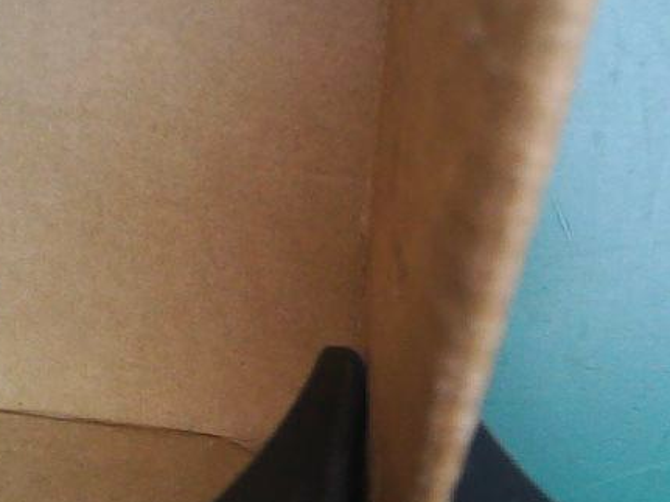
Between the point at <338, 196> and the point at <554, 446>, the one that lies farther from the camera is the point at <554, 446>.
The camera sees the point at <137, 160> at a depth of seventeen centimetres.
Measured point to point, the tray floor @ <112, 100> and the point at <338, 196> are five centimetres apart.
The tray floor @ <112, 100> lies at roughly seventeen centimetres from the camera.
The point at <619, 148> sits eighteen centimetres from the camera.
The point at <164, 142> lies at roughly seventeen centimetres from the camera.
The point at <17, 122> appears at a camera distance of seventeen centimetres.
